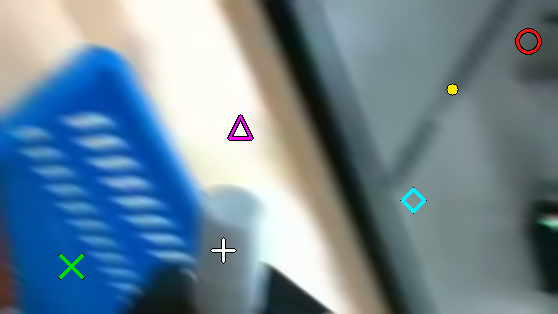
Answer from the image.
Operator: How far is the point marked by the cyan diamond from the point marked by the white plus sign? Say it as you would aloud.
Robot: two hundred thirty-three centimetres
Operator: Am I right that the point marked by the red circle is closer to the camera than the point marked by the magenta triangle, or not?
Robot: no
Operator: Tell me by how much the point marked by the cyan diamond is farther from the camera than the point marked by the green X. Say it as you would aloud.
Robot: two hundred seventeen centimetres
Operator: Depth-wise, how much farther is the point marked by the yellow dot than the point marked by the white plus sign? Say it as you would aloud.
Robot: two hundred fifty-five centimetres
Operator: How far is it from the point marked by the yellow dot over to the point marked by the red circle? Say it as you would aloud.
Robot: ninety-one centimetres
